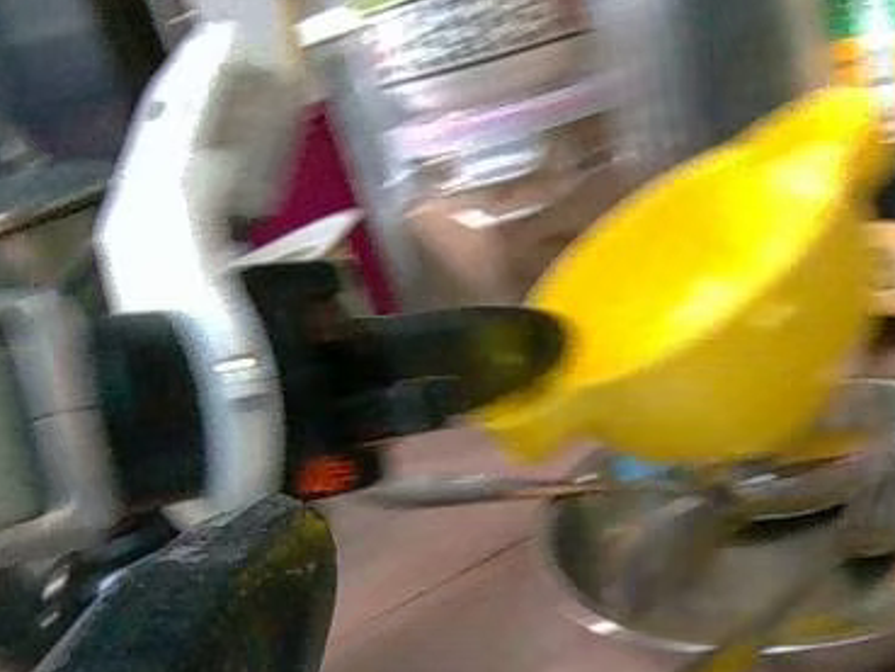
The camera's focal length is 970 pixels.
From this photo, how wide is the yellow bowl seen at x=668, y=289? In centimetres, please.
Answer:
10.6 centimetres
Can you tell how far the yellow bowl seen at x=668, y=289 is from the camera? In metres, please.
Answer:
0.302 metres
